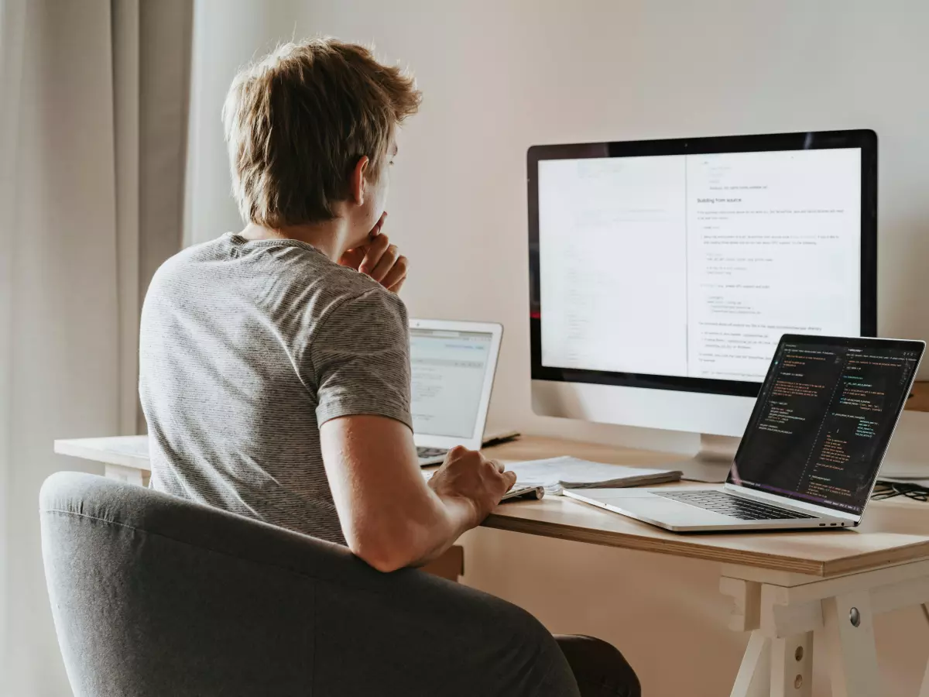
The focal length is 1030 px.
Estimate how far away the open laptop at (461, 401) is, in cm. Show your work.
Edge pixels: (437, 320), (437, 464)
Physical span ≈ 25.3 cm
Span in the image = 464 − 320 = 144 px
Depth = focal length × physical span / span in the image = 1030 × 25.3 / 144 = 181.0 cm
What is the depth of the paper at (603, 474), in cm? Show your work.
Edge pixels: (515, 486), (676, 470)
Physical span ≈ 23.5 cm
Span in the image = √((676 − 515)² + (486 − 470)²) = 162 px
Depth = focal length × physical span / span in the image = 1030 × 23.5 / 162 = 149.4 cm
